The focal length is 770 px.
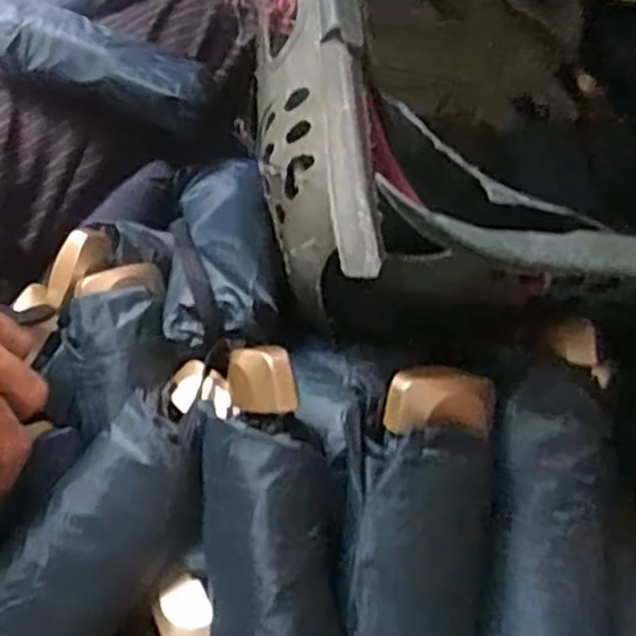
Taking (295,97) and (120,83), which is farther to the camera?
(120,83)

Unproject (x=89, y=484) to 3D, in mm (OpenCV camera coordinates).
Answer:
(-109, 76, 365)

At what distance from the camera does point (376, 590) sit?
35.9cm

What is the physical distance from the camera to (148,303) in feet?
1.334

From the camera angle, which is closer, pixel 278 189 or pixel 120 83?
pixel 278 189

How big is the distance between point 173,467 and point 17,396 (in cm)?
8.0

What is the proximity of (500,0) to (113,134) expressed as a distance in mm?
376

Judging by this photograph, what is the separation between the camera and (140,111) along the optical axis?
487 millimetres

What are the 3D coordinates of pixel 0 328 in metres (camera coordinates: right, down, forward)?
(-0.154, 0.006, 0.357)

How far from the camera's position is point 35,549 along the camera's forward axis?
36.2cm

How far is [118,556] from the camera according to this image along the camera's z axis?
0.370 meters

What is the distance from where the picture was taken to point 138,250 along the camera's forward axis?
43.3cm

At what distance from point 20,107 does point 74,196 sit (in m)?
0.072

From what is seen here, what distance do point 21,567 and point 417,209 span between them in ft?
0.788

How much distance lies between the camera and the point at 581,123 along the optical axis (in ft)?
2.327

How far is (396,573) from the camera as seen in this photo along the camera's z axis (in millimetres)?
359

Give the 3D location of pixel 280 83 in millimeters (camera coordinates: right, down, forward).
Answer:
(-18, -110, 353)

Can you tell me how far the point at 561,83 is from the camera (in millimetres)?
698

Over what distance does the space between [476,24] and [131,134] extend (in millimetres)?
348
